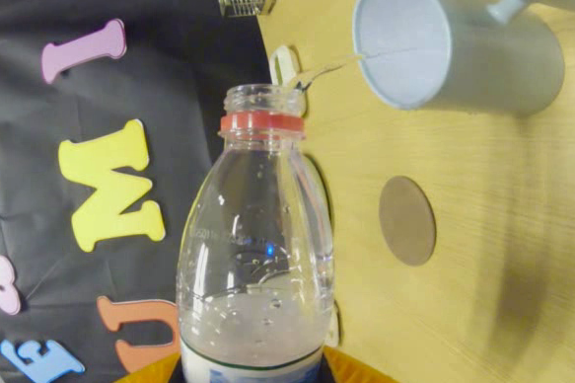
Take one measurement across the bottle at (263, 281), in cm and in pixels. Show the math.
Actual size ~ 5.2 cm
Edges: (178, 281), (332, 281)
Apparent size = 332 - 178 = 154 px
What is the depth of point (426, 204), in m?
0.30
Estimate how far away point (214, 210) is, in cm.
10.0
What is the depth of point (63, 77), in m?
0.74
